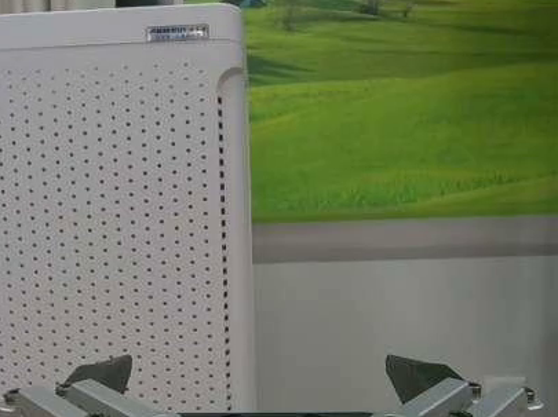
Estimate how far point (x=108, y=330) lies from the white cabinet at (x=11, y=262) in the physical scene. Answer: 0.142 m
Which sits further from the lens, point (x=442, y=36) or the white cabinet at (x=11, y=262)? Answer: point (x=442, y=36)
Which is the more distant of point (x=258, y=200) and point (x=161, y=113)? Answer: point (x=258, y=200)
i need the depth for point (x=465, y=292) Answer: 1.154 m
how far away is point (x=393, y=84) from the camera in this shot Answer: 1.130 m
